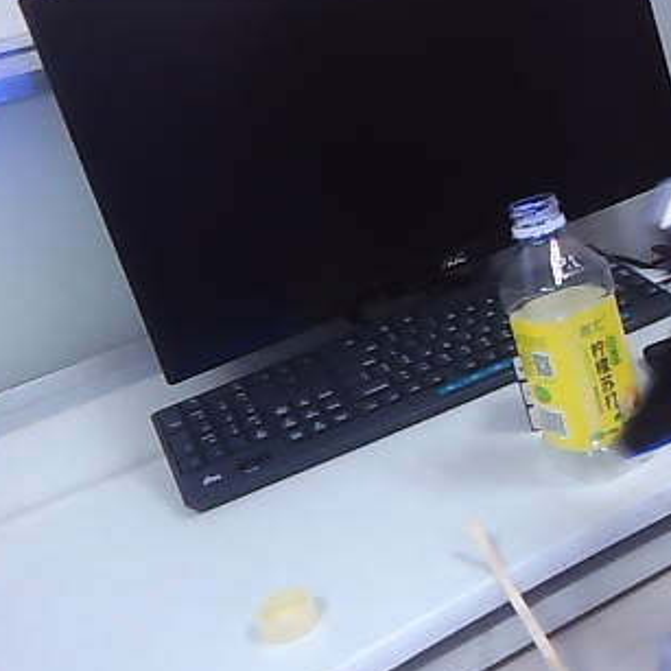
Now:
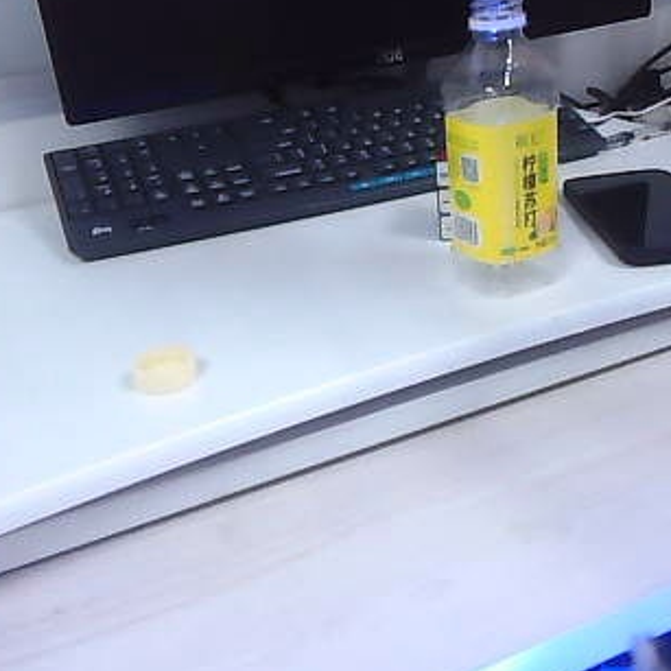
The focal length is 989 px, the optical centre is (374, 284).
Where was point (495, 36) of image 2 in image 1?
[538, 239]
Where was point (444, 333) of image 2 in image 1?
[551, 530]
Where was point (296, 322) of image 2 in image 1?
[406, 542]
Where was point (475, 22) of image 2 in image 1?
[518, 231]
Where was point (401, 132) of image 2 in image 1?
[476, 329]
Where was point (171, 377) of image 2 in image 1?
[295, 621]
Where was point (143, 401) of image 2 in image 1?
[271, 651]
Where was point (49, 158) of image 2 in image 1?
[156, 418]
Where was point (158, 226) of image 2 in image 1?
[263, 465]
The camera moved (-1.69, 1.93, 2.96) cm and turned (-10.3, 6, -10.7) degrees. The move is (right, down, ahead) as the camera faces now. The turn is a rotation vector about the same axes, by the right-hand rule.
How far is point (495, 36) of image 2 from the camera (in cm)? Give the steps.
Match in image 1: (538, 239)
Lens distortion: small
Corrected for the turn = (538, 239) rotated by (10.3, -6, 10.7) degrees = (458, 82)
Disparity in y = 82 - 36 = 46 px
Pixels from centre = 82 - 284 = -202 px
Depth = (focal length * move down - pixels from centre * move ahead) / disparity = (989 * 1.93 - (-202) * 2.96) / 46 = (1908.77 - (-597.92)) / 46 = 2506.69 / 46 = 54.5 cm
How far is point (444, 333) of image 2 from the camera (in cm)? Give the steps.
Match in image 1: (551, 530)
Lens distortion: small
Corrected for the turn = (551, 530) rotated by (10.3, -6, 10.7) degrees = (412, 364)
Disparity in x = 412 - 444 = -32 px
Pixels from centre = 412 - 374 = 38 px
Depth = (focal length * move right - pixels from centre * move ahead) / disparity = (989 * (-1.69) - 38 * 2.96) / (-32) = (-1671.41 - 112.48) / (-32) = -1783.89 / (-32) = 55.7 cm
